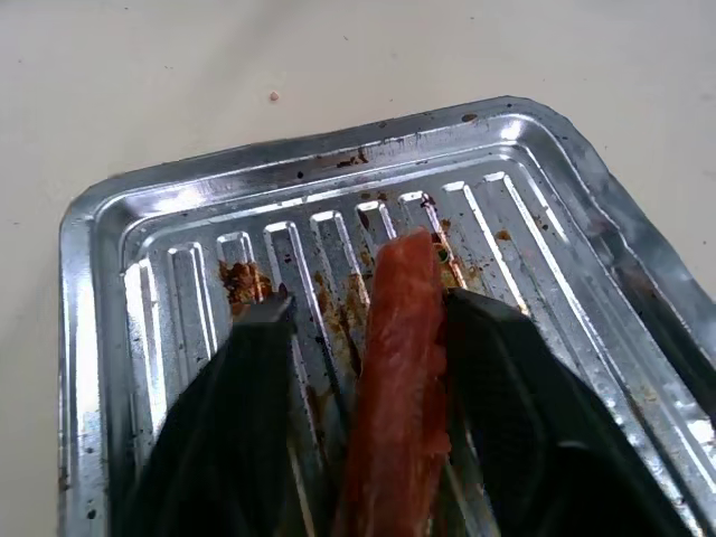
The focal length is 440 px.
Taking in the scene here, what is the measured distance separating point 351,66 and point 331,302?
94 millimetres

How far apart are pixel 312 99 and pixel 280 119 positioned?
0.048ft

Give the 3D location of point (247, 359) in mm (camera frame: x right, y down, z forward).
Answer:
(-17, 15, 71)

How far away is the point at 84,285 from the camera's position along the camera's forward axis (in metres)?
0.10

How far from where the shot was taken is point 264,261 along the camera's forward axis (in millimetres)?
122

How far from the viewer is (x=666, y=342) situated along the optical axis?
0.353 ft

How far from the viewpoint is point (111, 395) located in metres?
0.10

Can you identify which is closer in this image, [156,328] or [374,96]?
[156,328]

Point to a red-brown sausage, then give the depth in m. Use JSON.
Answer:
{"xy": [404, 335], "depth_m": 0.086}

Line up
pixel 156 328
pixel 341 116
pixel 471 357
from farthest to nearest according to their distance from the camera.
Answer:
1. pixel 341 116
2. pixel 156 328
3. pixel 471 357

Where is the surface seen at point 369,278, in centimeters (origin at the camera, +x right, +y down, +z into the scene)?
(0.5, 0.3, 12.0)

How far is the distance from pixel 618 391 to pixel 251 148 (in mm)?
116

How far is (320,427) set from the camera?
0.10 m

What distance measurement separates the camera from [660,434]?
10.1 centimetres

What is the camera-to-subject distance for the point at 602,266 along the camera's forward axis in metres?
0.12

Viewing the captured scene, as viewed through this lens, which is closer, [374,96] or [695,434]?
[695,434]

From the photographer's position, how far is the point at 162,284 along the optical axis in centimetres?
11.7

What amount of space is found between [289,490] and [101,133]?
125 mm
